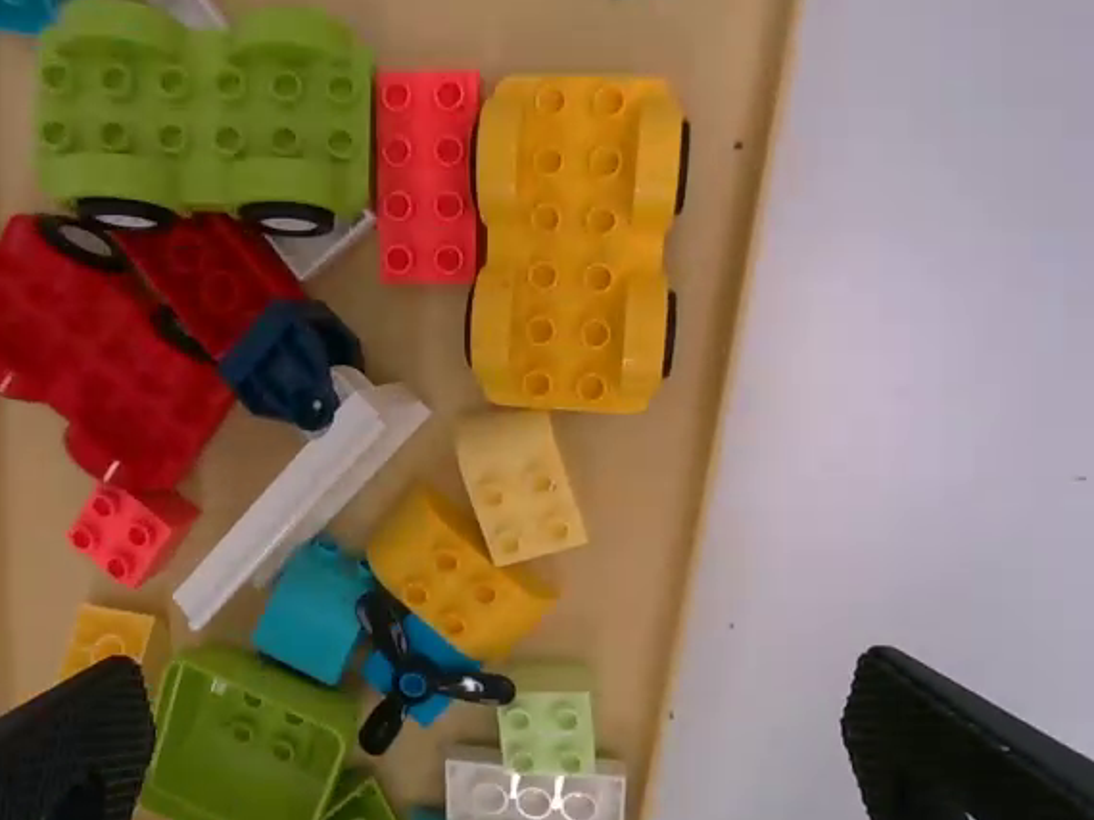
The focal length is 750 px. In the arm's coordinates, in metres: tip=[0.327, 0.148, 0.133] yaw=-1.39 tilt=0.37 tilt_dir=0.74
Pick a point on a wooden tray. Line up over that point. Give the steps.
Wooden tray: pixel (653, 511)
Spot straight below the gripper: (595, 454)
Error right in the image ≈ 0.020 m
Error up in the image ≈ -0.020 m
Image right, in the arm's axes = (cos(yaw), sin(yaw)) = (cos(-1.39), sin(-1.39)) = (0.180, -0.984)
Image up, in the arm's axes = (-sin(yaw), cos(yaw)) = (0.984, 0.180)
Move = error right × image right + error up × image up = 0.020 × (0.180, -0.984) + (-0.020) × (0.984, 0.180) = (-0.016, -0.023) m
Goal = tip + move = (0.327, 0.148) + (-0.016, -0.023) = (0.311, 0.125) m
Distance to move = √((-0.016)² + (-0.023)²) = 0.028 m
Already lined up (within 0.02 m)? 0.028 ≥ 0.02, so no
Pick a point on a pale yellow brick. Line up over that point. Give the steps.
Pale yellow brick: pixel (519, 488)
Spot straight below the gripper: (595, 454)
Error right in the image ≈ -0.023 m
Error up in the image ≈ -0.008 m
Image right, in the arm's axes = (cos(yaw), sin(yaw)) = (cos(-1.39), sin(-1.39)) = (0.180, -0.984)
Image up, in the arm's axes = (-sin(yaw), cos(yaw)) = (0.984, 0.180)
Move = error right × image right + error up × image up = -0.023 × (0.180, -0.984) + (-0.008) × (0.984, 0.180) = (-0.012, 0.021) m
Goal = tip + move = (0.327, 0.148) + (-0.012, 0.021) = (0.315, 0.169) m
Distance to move = √((-0.012)² + 0.021²) = 0.024 m
Already lined up (within 0.02 m)? 0.024 ≥ 0.02, so no
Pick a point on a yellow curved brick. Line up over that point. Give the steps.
Yellow curved brick: pixel (453, 578)
Spot straight below the gripper: (595, 454)
Error right in the image ≈ -0.044 m
Error up in the image ≈ -0.039 m
Image right, in the arm's axes = (cos(yaw), sin(yaw)) = (cos(-1.39), sin(-1.39)) = (0.180, -0.984)
Image up, in the arm's axes = (-sin(yaw), cos(yaw)) = (0.984, 0.180)
Move = error right × image right + error up × image up = -0.044 × (0.180, -0.984) + (-0.039) × (0.984, 0.180) = (-0.046, 0.036) m
Goal = tip + move = (0.327, 0.148) + (-0.046, 0.036) = (0.281, 0.184) m
Distance to move = √((-0.046)² + 0.036²) = 0.058 m
Already lined up (within 0.02 m)? 0.058 ≥ 0.02, so no
